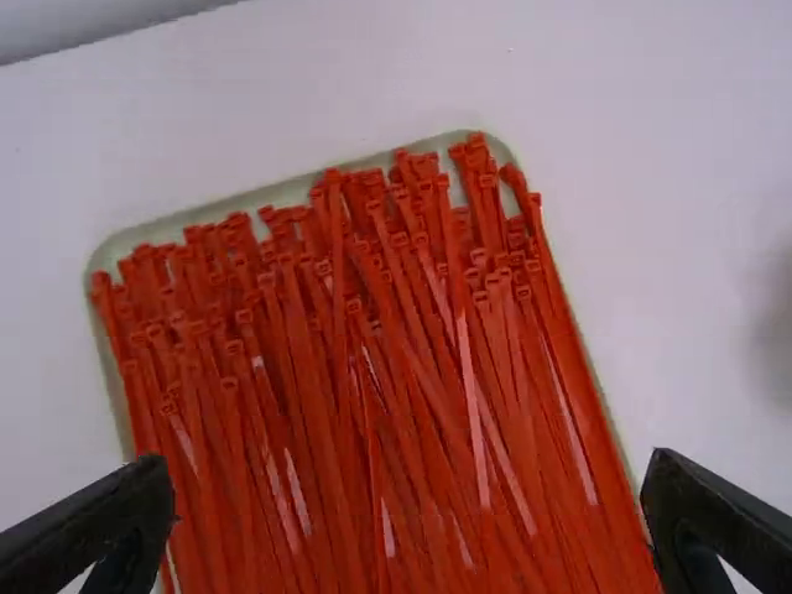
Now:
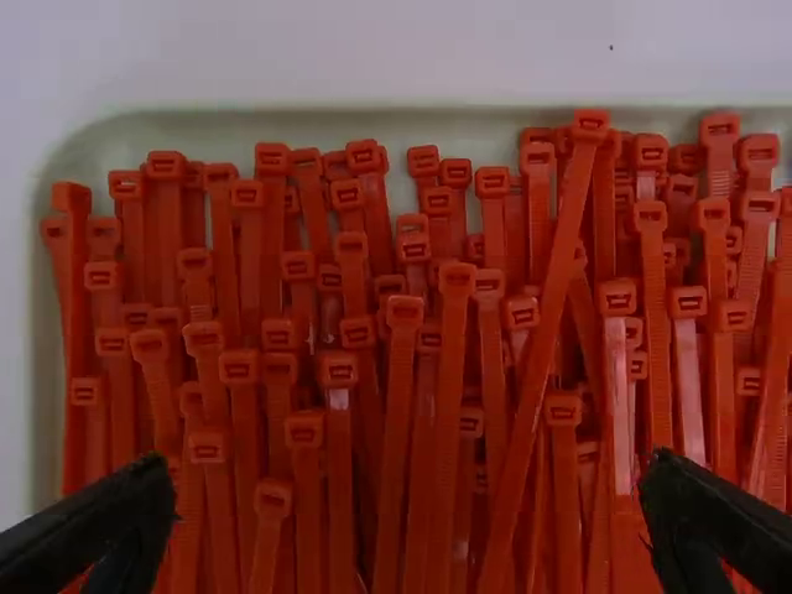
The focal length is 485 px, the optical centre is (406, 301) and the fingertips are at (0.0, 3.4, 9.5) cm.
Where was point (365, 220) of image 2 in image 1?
[243, 249]
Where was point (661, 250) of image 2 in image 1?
[384, 220]
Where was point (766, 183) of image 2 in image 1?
[429, 176]
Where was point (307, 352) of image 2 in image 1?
[230, 315]
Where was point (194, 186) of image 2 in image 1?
[158, 256]
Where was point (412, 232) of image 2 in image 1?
[266, 246]
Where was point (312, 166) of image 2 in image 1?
[213, 231]
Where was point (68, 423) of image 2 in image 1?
[125, 383]
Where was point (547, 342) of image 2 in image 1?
[339, 277]
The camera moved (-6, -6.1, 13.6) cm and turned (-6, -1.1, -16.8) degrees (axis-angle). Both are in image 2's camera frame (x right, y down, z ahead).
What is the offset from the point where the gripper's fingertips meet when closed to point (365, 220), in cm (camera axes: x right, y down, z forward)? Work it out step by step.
In image 1: (243, 249)
Lens distortion: small
With the camera's turn undone = (243, 249) rotated by (6, 1.1, 16.8) degrees = (279, 153)
Disparity in x = 279 - 365 = -86 px
Pixels from centre = 279 - 406 = -127 px
Depth = (focal length * move right - pixels from centre * move ahead) / disparity = (485 * (-6) - (-127) * 13.6) / (-86) = (-2910 - (-1727.2)) / (-86) = -1182.8 / (-86) = 13.8 cm
Right of the camera = (x - centre x) * depth / focal length = (365 - 406) * 13.8 / 485 = -1.2 cm
Down from the camera = (y - centre y) * depth / focal length = (220 - 301) * 13.8 / 485 = -2.3 cm
Offset = (right, down, depth) - fingertips = (-1.2, -2.3, 13.8) - (0.0, 3.4, 9.5) = (-1.2, -5.7, 4.3) cm
If I closed now, would that point be between the fingertips? no
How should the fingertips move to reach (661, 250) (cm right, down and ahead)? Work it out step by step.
In image 1: (384, 220)
Lens distortion: small
With the camera's turn undone = (384, 220) rotated by (6, 1.1, 16.8) degrees = (425, 166)
Disparity in x = 425 - 661 = -236 px
Pixels from centre = 425 - 406 = 19 px
Depth = (focal length * move right - pixels from centre * move ahead) / disparity = (485 * (-6) - 19 * 13.6) / (-236) = (-2910 - 258.4) / (-236) = -3168.4 / (-236) = 13.4 cm
Right of the camera = (x - centre x) * depth / focal length = (661 - 406) * 13.4 / 485 = 7.0 cm
Down from the camera = (y - centre y) * depth / focal length = (250 - 301) * 13.4 / 485 = -1.4 cm
Offset = (right, down, depth) - fingertips = (7.0, -1.4, 13.4) - (0.0, 3.4, 9.5) = (7.0, -4.8, 3.9) cm
If I closed now, would that point be between the fingertips? no
